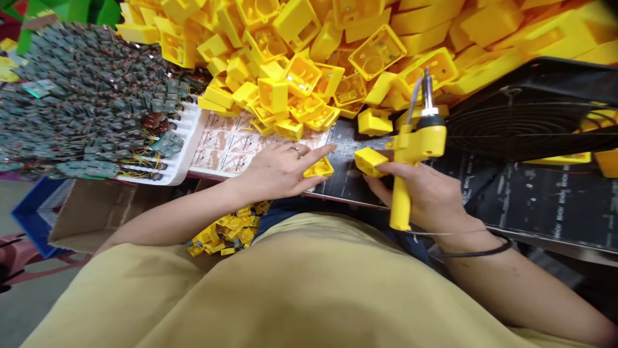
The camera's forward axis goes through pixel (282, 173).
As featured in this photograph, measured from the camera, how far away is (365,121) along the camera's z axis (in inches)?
9.00

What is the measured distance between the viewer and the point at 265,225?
1.364 ft

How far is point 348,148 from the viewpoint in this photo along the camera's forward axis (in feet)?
0.845

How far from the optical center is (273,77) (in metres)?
0.206

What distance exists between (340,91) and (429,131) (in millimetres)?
154

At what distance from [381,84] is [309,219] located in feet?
1.044

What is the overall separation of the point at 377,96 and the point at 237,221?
504 mm

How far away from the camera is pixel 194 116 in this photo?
29.3 centimetres

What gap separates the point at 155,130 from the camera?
282mm

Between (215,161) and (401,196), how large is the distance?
30.0 cm

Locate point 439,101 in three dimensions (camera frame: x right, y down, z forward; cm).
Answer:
(21.0, -12.8, 20.6)

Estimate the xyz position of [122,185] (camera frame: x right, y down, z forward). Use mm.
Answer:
(-746, 75, 714)

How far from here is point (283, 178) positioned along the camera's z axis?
18.5cm

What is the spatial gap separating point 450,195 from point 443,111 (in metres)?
0.152

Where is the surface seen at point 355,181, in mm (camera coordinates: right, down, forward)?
(116, 17, 248)

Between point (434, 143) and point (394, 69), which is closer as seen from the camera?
point (434, 143)

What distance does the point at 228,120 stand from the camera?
0.310 meters

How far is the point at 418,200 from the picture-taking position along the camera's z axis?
0.522ft

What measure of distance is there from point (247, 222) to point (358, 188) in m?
0.387
